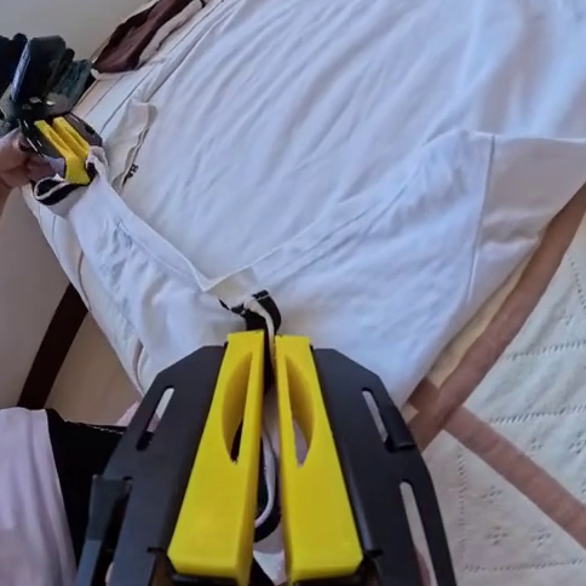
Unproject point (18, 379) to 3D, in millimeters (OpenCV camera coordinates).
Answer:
(-1361, 346, 1306)

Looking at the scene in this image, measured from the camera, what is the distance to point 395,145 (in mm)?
184

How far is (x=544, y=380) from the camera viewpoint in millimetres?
110

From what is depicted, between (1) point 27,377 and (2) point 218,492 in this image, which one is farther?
(1) point 27,377

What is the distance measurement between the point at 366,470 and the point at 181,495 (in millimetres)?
42

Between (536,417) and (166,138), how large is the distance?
359 millimetres

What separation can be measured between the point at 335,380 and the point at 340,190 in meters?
0.123

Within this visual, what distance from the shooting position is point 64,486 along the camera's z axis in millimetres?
281

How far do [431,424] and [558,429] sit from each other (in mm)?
53

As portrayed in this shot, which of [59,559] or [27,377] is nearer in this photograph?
[59,559]

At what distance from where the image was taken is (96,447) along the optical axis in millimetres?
345

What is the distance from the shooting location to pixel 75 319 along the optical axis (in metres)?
1.416

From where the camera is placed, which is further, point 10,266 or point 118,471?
point 10,266

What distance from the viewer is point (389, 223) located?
0.515ft

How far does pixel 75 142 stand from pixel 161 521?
392mm

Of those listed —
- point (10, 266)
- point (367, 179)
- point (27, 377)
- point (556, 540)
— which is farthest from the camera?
point (27, 377)

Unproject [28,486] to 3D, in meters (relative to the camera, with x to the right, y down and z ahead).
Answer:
(-0.297, 0.195, 0.260)

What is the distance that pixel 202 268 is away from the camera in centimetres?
21.6

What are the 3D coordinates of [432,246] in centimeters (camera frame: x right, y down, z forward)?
(5.9, -2.2, 14.0)

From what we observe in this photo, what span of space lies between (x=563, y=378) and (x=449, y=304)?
5.5 centimetres

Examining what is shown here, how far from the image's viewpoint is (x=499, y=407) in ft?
0.378

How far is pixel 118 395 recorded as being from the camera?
3.760 feet

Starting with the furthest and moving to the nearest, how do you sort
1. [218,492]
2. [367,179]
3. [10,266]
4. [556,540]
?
[10,266]
[367,179]
[556,540]
[218,492]
